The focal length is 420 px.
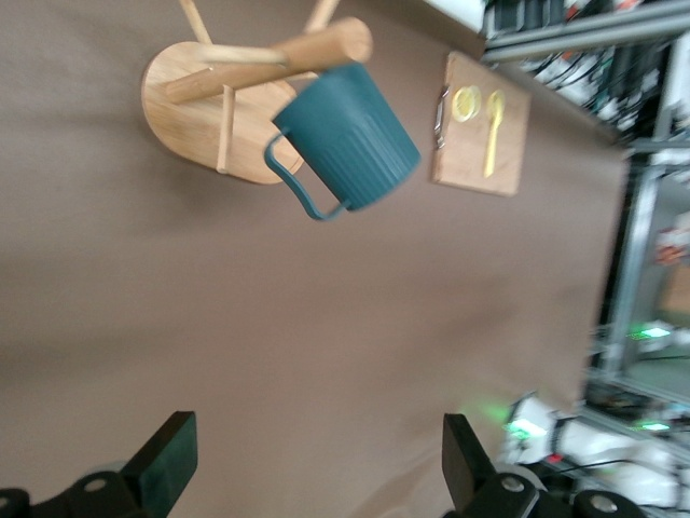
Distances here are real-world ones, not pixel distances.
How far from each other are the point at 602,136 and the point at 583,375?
1026 mm

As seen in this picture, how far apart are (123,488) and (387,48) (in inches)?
27.59

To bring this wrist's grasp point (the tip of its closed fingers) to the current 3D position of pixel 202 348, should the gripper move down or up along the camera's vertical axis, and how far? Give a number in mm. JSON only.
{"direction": "down", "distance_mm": 46}

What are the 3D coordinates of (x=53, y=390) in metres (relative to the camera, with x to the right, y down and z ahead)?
(-0.303, 0.130, 0.425)

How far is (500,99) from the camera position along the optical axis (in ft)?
2.95

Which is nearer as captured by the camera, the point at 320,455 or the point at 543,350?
the point at 320,455

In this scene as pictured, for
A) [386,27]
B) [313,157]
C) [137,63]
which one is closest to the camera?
[313,157]

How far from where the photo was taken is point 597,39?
689 millimetres

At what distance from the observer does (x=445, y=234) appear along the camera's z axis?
0.87m

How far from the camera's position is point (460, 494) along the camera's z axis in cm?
12.5

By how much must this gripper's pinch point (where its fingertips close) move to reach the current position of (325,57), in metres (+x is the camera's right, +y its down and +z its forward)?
(-0.005, -0.194, 0.102)

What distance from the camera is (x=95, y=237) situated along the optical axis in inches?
16.85

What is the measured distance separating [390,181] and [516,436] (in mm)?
1249

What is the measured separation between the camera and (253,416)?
0.61 m

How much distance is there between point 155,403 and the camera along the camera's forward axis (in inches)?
19.80

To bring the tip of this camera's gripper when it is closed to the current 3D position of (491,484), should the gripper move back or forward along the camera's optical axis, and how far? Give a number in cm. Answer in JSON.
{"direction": "back", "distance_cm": 5.8}

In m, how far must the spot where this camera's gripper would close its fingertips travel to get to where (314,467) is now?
0.63

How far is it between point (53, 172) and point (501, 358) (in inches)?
44.25

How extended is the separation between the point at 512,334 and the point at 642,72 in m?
1.06

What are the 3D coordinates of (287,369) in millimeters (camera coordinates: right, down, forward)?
(-93, 162, 639)

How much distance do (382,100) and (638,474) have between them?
1.29 meters

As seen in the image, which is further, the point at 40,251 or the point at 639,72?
the point at 639,72

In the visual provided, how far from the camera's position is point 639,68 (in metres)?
1.43

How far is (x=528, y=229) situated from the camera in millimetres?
1158

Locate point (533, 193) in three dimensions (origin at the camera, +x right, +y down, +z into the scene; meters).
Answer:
(0.507, -0.192, 1.141)

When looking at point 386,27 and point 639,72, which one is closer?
point 386,27

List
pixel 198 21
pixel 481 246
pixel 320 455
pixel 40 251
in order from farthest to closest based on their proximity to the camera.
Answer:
pixel 481 246 > pixel 320 455 > pixel 40 251 > pixel 198 21
